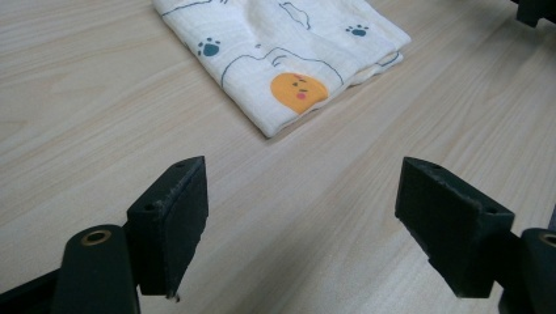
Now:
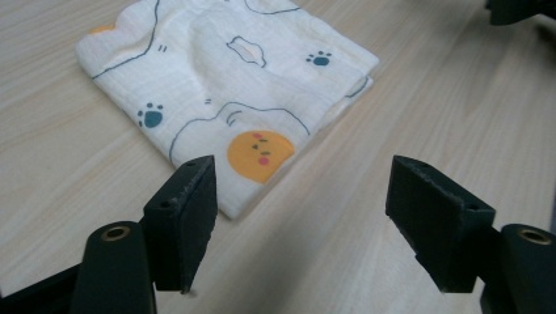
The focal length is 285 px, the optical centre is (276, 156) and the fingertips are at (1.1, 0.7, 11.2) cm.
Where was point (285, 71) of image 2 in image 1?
[326, 35]
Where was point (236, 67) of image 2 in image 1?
[286, 22]
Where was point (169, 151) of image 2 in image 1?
[222, 75]
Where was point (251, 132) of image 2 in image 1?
[292, 73]
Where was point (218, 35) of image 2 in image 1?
out of view
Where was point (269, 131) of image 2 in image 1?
[308, 76]
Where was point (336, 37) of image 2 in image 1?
[374, 14]
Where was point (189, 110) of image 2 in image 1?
[242, 48]
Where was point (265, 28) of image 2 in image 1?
[312, 0]
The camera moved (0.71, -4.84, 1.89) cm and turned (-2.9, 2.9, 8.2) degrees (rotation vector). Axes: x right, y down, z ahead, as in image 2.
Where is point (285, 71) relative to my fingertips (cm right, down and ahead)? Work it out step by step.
Match in image 1: (326, 35)
Lens distortion: small
Corrected for the turn = (326, 35) rotated by (2.9, -2.9, -8.2) degrees = (293, 13)
Parallax in y = 13 - 71 = -58 px
Pixels from centre = 13 - 156 = -143 px
Depth = (focal length × move down - pixels from centre × move ahead) / parallax = (285 × (-4.84) - (-143) × 1.89) / (-58) = (-1379.4 - (-270.27)) / (-58) = -1109.13 / (-58) = 19.1 cm
Right of the camera = (x - centre x) × depth / focal length = (285 - 276) × 19.1 / 285 = 0.6 cm
Down from the camera = (y - centre y) × depth / focal length = (71 - 156) × 19.1 / 285 = -5.7 cm
Offset = (right, down, depth) - fingertips = (0.6, -5.7, 19.1) - (1.1, 0.7, 11.2) = (-0.5, -6.4, 7.9) cm
If I closed now, would that point be between the fingertips? no
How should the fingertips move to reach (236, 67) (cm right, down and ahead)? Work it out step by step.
Match in image 1: (286, 22)
Lens distortion: small
Corrected for the turn = (286, 22) rotated by (2.9, -2.9, -8.2) degrees = (251, 5)
Parallax in y = 5 - 67 = -62 px
Pixels from centre = 5 - 156 = -151 px
Depth = (focal length × move down - pixels from centre × move ahead) / parallax = (285 × (-4.84) - (-151) × 1.89) / (-62) = (-1379.4 - (-285.39)) / (-62) = -1094.01 / (-62) = 17.6 cm
Right of the camera = (x - centre x) × depth / focal length = (236 - 276) × 17.6 / 285 = -2.5 cm
Down from the camera = (y - centre y) × depth / focal length = (67 - 156) × 17.6 / 285 = -5.5 cm
Offset = (right, down, depth) - fingertips = (-2.5, -5.5, 17.6) - (1.1, 0.7, 11.2) = (-3.6, -6.2, 6.4) cm
If I closed now, would that point be between the fingertips? no
